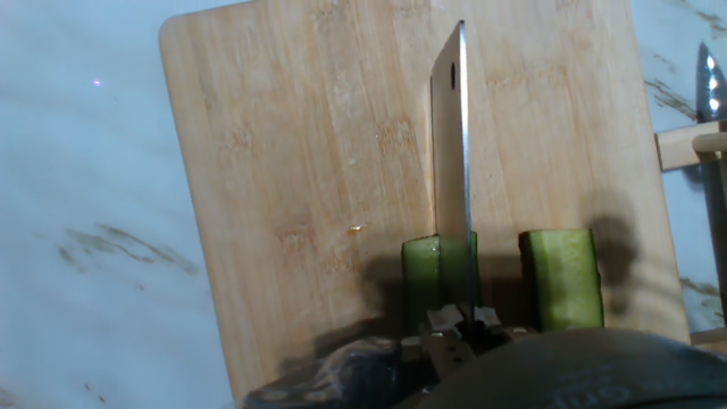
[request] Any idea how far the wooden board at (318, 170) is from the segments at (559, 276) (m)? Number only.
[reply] 0.127
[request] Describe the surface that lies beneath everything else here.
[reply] It is a white, marble-look surface with brownish-grey veins.
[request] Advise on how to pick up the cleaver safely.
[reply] Grip the handle, not the blade.
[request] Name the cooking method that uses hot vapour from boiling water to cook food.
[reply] Steaming
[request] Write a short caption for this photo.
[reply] Gripper slicing cucumber with a cleaver
